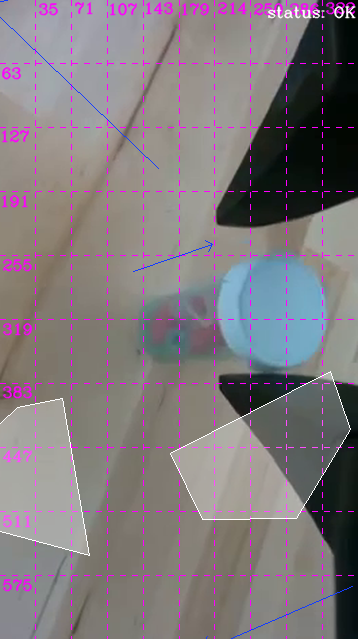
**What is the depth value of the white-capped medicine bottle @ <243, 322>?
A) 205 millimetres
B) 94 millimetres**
B)

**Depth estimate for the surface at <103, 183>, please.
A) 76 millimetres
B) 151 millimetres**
B)

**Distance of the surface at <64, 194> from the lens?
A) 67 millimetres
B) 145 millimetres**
B)

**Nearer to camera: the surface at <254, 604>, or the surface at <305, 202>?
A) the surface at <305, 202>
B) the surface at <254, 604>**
A)

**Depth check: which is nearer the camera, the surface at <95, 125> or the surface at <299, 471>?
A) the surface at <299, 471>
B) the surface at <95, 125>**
A)

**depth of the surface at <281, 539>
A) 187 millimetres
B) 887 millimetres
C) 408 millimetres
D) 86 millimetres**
A)

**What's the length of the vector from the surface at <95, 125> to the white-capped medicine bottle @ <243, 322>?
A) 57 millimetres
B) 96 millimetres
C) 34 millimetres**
B)

